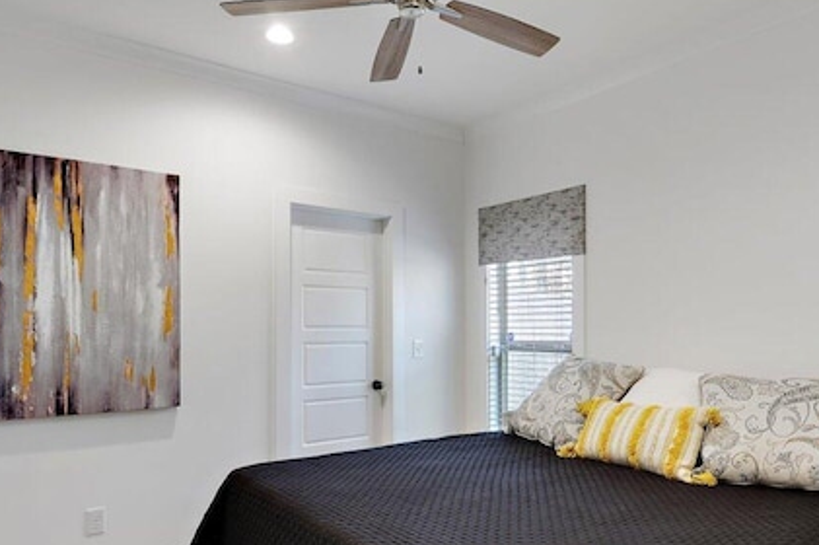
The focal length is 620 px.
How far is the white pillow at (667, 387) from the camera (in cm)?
282.4
